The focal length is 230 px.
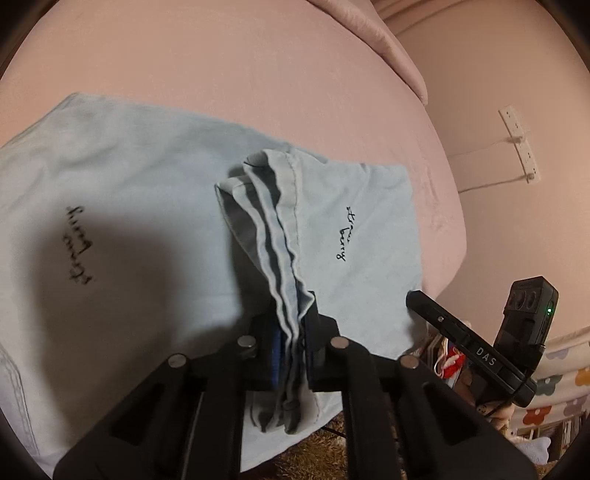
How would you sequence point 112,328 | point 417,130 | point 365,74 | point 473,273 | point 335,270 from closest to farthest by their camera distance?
point 112,328, point 335,270, point 365,74, point 417,130, point 473,273

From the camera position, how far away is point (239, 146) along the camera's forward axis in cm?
11.0

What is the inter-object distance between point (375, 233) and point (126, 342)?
0.581ft

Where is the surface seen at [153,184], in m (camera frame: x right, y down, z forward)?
(-0.060, -0.026, 0.081)

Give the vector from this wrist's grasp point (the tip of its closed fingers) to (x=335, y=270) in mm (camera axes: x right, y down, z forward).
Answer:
(26, -19, 9)

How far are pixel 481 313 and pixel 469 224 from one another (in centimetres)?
46.9

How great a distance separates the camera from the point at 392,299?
7.07 inches

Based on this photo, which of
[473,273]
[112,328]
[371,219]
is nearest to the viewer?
[112,328]

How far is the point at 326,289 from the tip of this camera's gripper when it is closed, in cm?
2.1

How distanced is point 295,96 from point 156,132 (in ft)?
0.387

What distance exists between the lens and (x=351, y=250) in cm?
15.2

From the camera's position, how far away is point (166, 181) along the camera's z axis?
8.5cm

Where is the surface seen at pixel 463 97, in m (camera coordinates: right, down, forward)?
(0.784, -0.684, 0.658)

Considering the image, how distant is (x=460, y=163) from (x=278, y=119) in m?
1.009

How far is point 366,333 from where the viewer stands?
0.153m

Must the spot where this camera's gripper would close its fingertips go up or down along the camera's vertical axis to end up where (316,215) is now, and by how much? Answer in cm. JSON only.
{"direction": "up", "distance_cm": 5.2}

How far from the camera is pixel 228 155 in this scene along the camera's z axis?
0.106m

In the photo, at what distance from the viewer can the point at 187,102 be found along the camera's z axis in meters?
0.094

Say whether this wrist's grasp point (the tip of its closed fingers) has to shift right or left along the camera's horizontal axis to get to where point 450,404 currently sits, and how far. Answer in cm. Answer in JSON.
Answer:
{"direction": "right", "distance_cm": 4.5}

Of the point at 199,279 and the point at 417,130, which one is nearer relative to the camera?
the point at 199,279

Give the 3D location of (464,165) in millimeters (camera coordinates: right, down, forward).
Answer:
(747, -350, 746)

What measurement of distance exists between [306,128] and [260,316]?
0.131 metres

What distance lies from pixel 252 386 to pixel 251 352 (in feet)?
0.041

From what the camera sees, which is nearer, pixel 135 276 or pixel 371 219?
pixel 135 276

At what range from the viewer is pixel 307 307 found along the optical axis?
0.098m

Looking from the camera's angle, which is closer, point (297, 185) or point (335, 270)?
point (297, 185)

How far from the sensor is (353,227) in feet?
0.516
